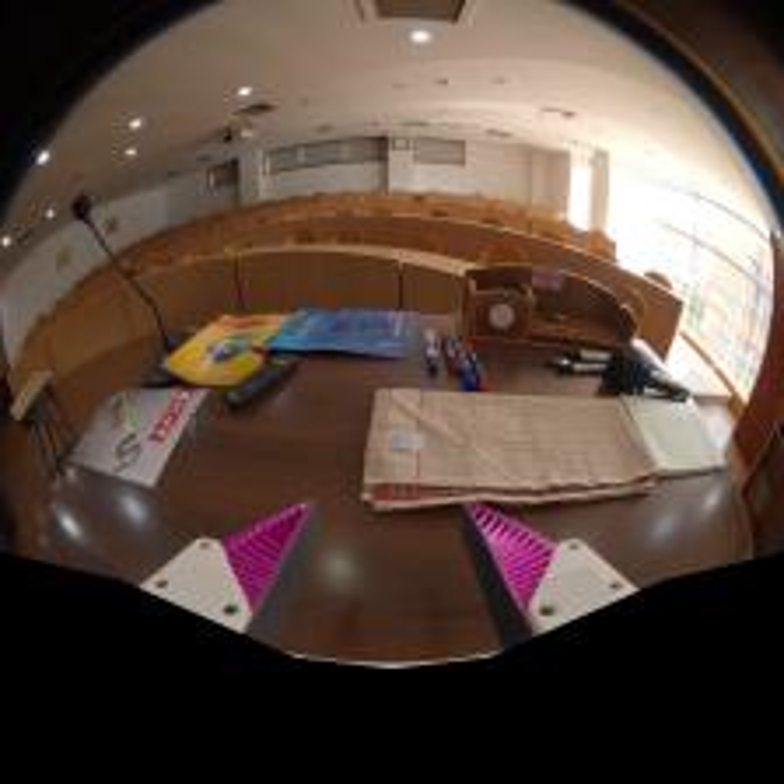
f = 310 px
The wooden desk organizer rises 5.0 in from the tabletop.
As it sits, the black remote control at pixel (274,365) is 0.8 in tall.
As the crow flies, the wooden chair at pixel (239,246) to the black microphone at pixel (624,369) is 154.9 in.
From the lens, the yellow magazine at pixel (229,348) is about 22.0 in away.
